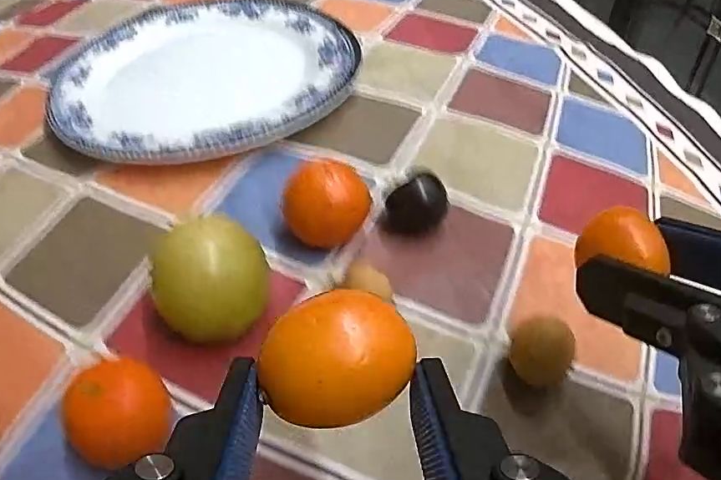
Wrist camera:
To grasp the orange at pixel (x=339, y=355), what opening width is needed? Give it in centimeters. Round it.
Something like 4 cm.
Does the green-yellow fruit at pixel (x=209, y=272) fit in 2.3 cm of space side to side?
Nope.
How far are the blue-patterned white plate at pixel (x=205, y=80) and the orange at pixel (x=339, y=355) from each other? Give it in centimeters. Round it.
Straight line: 27 cm.
